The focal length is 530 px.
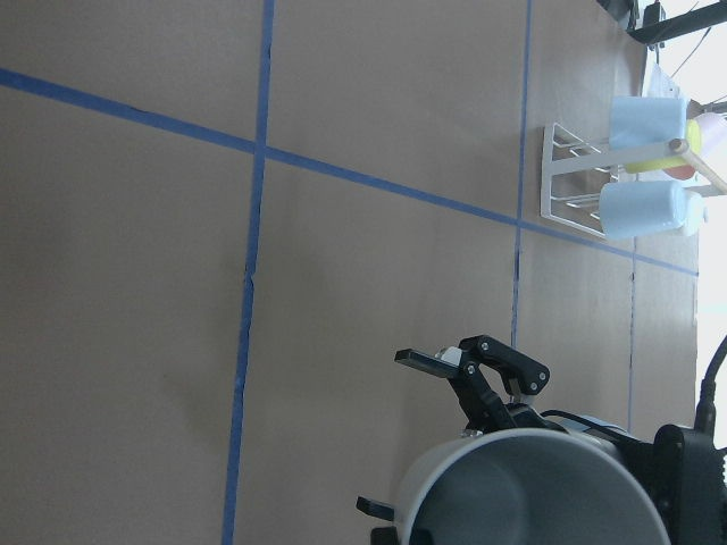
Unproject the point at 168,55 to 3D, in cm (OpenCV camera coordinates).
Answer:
(-13.8, -15.6, 37.2)

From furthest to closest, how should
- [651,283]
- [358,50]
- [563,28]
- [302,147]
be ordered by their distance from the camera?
[651,283] > [563,28] > [358,50] > [302,147]

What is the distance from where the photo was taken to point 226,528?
40.1cm

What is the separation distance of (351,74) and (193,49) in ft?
0.512

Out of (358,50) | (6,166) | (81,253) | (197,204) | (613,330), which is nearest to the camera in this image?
(6,166)

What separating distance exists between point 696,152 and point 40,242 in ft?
2.507

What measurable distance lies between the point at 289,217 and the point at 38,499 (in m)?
0.260

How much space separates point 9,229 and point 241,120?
17.9cm

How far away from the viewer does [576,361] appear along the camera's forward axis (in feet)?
2.630

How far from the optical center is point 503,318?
0.667 metres

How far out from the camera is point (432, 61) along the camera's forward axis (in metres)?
0.572

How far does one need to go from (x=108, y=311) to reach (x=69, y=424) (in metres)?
0.073

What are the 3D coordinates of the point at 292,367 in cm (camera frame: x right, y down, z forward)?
(-6.0, 7.7, 44.4)

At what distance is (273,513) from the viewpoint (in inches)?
16.94

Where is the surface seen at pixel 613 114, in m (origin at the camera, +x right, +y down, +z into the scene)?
(0.318, -0.206, 0.671)

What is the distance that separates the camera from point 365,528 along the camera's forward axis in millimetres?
500

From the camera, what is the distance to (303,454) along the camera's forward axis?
1.481 ft

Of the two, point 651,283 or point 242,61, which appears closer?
point 242,61

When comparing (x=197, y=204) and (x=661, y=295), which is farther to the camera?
(x=661, y=295)

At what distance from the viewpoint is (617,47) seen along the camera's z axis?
3.004 ft

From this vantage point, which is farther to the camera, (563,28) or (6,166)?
(563,28)

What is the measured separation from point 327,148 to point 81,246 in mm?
223

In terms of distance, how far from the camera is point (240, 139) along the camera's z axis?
0.411 m
